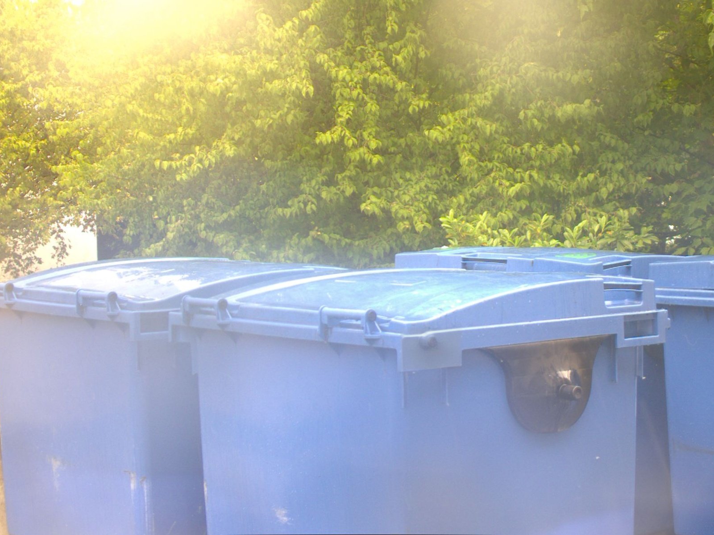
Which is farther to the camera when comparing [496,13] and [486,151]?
[496,13]

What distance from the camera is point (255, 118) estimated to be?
1060cm

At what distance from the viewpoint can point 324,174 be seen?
33.5ft

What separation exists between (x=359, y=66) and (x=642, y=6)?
2014 mm

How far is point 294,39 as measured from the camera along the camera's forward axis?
30.1 feet

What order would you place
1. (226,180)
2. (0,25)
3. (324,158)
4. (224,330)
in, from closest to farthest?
(224,330), (324,158), (226,180), (0,25)

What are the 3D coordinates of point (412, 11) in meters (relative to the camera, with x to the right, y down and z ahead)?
(0.34, -1.58, 9.49)

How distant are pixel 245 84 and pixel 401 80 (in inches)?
39.6

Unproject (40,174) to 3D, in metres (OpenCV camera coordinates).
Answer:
(-3.03, -0.89, 14.65)

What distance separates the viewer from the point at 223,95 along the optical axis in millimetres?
9516

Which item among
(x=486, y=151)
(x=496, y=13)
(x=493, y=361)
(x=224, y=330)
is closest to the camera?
(x=493, y=361)

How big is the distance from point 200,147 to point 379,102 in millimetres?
1775

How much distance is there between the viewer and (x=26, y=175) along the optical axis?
51.3 feet

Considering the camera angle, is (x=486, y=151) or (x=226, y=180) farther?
(x=226, y=180)

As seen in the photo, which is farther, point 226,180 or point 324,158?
point 226,180

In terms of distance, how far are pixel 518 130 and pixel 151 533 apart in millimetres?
5078

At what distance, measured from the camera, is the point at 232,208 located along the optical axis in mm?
10722

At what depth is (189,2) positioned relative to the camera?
11131 mm

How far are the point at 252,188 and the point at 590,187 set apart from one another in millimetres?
2959

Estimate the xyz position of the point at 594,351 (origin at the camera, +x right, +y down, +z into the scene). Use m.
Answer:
(0.65, 0.23, 4.21)

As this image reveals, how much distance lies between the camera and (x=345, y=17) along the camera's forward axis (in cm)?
1086

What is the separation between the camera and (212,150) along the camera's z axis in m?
10.5

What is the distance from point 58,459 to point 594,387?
2.04 m
